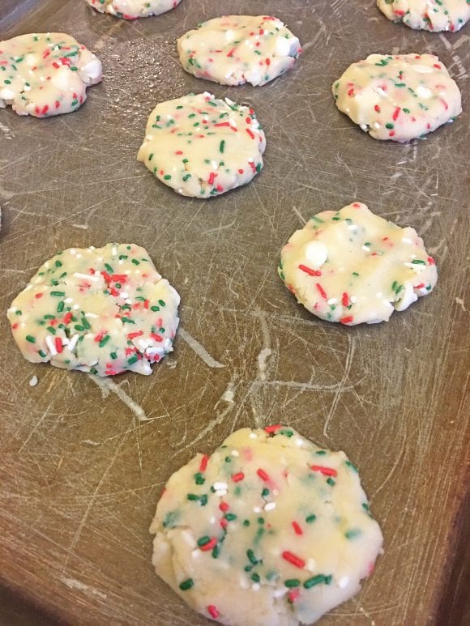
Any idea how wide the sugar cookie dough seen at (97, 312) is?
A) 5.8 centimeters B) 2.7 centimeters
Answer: A
